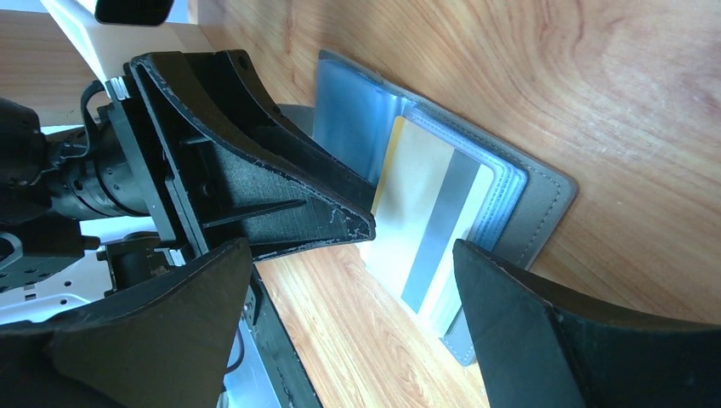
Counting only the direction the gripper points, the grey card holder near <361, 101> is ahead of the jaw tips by 8.0 centimeters.
